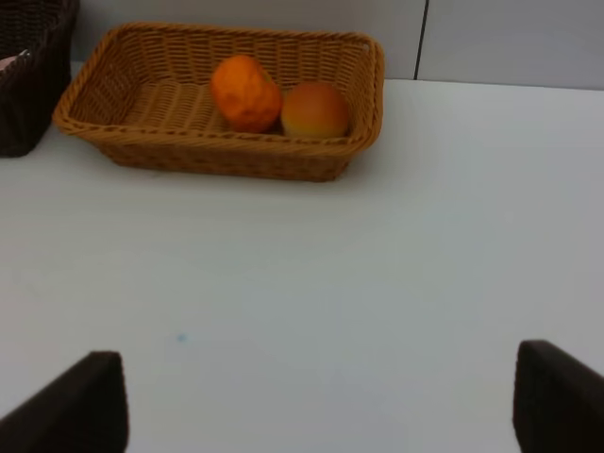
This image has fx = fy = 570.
(1) The fruit near [246, 94] sits on which side of the fingers, left or right?
Solution: Left.
(2) How far should I advance the hand so its fingertips are level with the fruit near [246, 94]? Roughly is fine.
Solution: 41cm.
